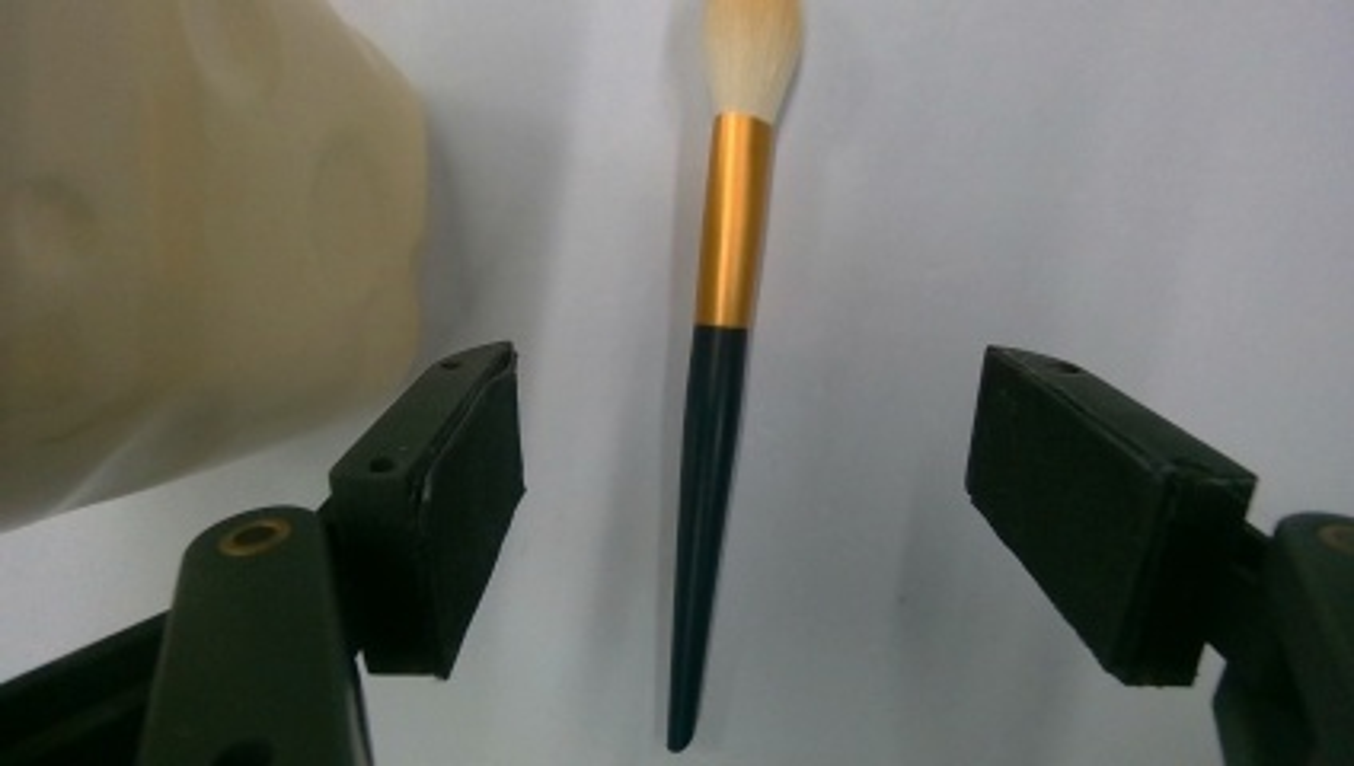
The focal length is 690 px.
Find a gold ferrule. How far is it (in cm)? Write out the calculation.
Location: (739, 142)
Edge pixels: (725, 327), (744, 117)
Size in pixels = √((744 - 725)² + (327 - 117)²) = 211 px
Actual size ≈ 4.6 cm
Distance from the camera = focal length × actual size / size in pixels = 690 × 4.6 / 211 = 15.0 cm
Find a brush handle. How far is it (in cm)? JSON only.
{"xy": [716, 343], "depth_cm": 15.4}
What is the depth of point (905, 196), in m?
0.16
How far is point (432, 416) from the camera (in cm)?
8.2
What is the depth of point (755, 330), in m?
0.17
